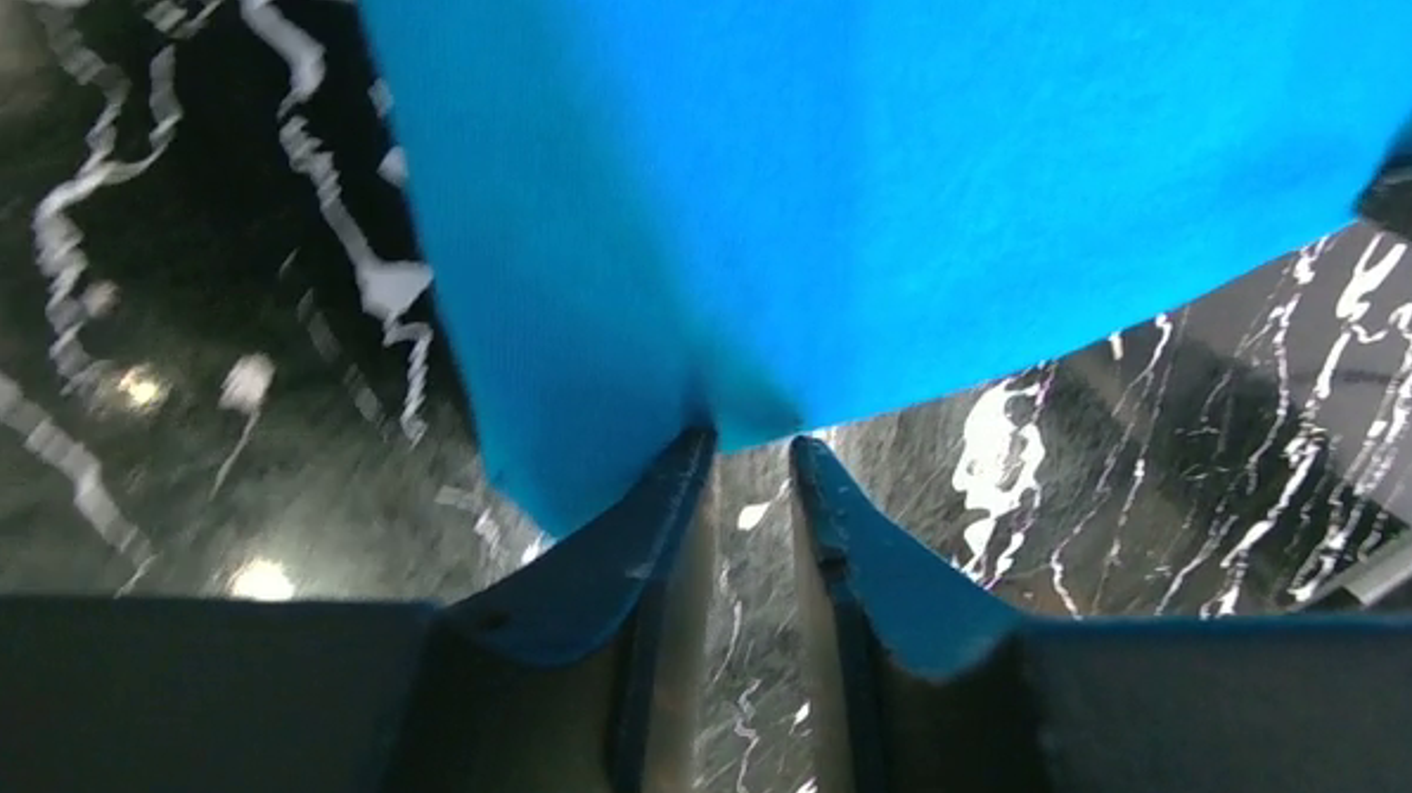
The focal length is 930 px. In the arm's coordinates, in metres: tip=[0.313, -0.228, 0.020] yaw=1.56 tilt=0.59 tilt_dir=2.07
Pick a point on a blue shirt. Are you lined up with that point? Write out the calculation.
Blue shirt: pixel (899, 72)
Where the gripper would land: (739, 450)
Error right in the image ≈ 0.021 m
Error up in the image ≈ 0.060 m
Image right, in the arm's axes = (cos(yaw), sin(yaw)) = (cos(1.56), sin(1.56)) = (0.011, 1.000)
Image up, in the arm's axes = (-sin(yaw), cos(yaw)) = (-1.000, 0.011)
Move = error right × image right + error up × image up = 0.021 × (0.011, 1.000) + 0.060 × (-1.000, 0.011) = (-0.060, 0.022) m
Target = tip + move = (0.313, -0.228) + (-0.060, 0.022) = (0.253, -0.206) m
Distance to move = √((-0.060)² + 0.022²) = 0.064 m
Lined up (within 0.02 m)? 0.064 ≥ 0.02, so no
